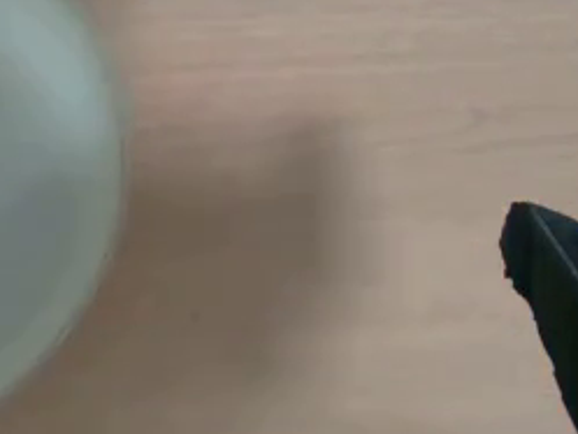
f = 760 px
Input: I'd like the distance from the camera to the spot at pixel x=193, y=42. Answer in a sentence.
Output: The spot at pixel x=193, y=42 sits about 9.2 inches away.
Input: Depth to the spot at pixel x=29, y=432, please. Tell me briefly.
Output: Close to 7.1 inches.
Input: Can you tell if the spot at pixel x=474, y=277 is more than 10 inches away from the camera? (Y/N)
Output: N
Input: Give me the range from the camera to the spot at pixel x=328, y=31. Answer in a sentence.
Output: Its depth is about 9.4 inches.
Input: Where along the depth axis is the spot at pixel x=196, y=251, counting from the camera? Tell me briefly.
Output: Somewhere near 8.1 inches.
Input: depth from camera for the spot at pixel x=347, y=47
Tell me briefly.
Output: Approximately 9.3 inches.
